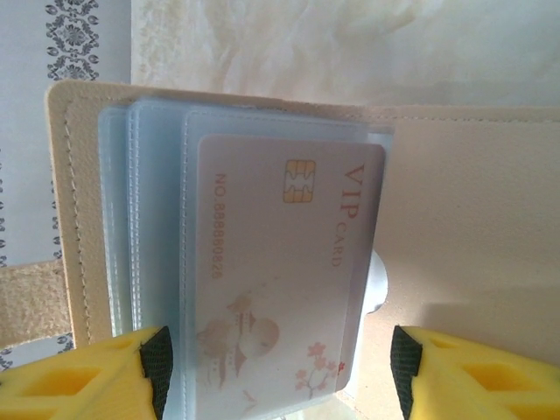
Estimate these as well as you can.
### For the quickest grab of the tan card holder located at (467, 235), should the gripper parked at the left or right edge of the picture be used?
Right

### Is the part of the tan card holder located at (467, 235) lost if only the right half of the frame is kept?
No

